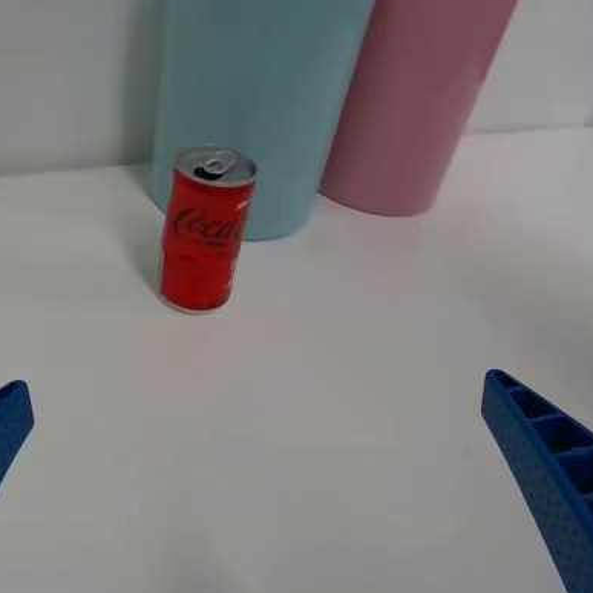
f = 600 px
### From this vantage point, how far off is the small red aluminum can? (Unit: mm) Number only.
373

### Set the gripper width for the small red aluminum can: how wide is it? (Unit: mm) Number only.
51

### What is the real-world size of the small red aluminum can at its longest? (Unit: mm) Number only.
109

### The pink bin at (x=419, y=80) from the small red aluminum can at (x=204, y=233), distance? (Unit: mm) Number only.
257

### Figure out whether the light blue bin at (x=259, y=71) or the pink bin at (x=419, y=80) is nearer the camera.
light blue bin

